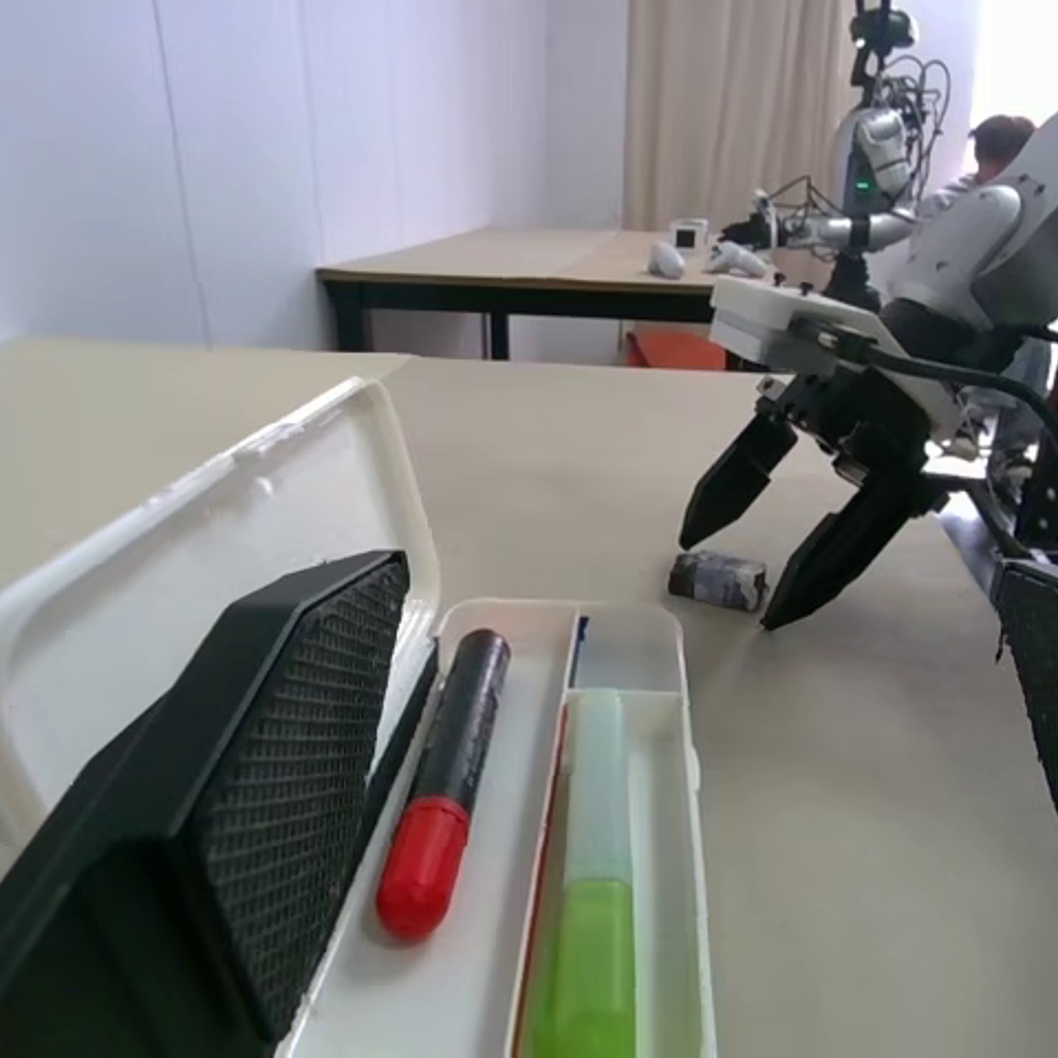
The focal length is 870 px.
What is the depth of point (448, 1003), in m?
0.192
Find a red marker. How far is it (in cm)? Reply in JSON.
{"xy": [415, 882], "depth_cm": 21.1}
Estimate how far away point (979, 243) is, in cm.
32.3
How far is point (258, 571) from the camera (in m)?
0.211
